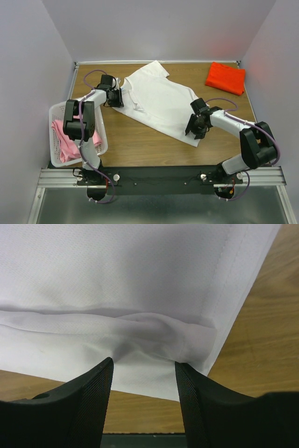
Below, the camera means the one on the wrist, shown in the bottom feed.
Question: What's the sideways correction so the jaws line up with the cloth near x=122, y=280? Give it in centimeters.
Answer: 1.1 centimetres to the left

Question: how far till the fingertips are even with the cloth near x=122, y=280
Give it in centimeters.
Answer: around 1.4 centimetres

